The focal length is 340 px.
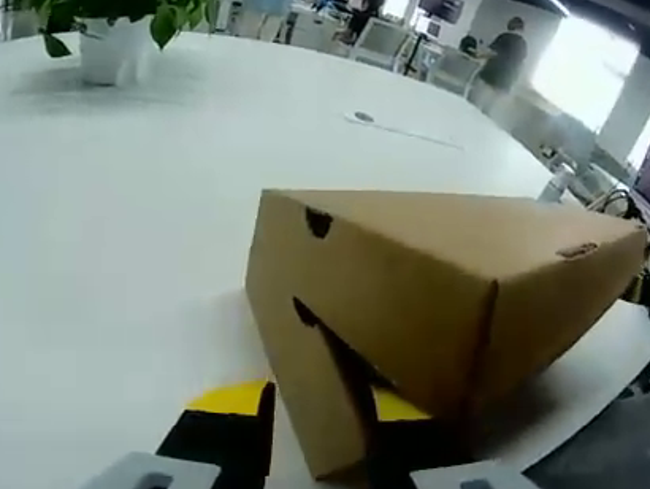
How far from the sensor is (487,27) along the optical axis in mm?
4169

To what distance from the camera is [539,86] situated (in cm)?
369.4

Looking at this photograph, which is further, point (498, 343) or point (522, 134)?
point (522, 134)

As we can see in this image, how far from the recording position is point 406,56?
3265 mm

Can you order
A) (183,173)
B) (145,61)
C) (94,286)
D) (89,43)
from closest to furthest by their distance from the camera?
(94,286) → (183,173) → (89,43) → (145,61)

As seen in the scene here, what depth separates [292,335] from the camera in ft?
0.537

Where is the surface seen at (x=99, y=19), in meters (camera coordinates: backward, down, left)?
(-0.328, -0.332, 0.339)

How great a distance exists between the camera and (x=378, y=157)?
1.591 ft

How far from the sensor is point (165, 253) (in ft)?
0.815

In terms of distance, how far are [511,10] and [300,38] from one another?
3.927m

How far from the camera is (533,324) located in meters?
0.084

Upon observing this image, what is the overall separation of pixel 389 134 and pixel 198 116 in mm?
335

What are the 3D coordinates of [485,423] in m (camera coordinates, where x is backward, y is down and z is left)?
(-0.216, 0.143, -0.128)

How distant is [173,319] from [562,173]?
0.581 meters

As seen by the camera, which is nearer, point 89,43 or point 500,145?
point 89,43

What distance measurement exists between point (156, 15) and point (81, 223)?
31.5cm

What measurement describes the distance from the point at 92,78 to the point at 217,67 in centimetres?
27.4

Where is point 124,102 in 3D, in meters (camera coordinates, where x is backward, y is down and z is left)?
(-0.407, -0.213, 0.305)

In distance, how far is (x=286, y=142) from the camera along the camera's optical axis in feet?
1.443

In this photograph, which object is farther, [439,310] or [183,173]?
[183,173]

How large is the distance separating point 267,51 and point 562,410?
997 mm

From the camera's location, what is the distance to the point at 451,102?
1.029 metres

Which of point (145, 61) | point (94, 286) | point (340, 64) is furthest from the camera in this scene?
point (340, 64)
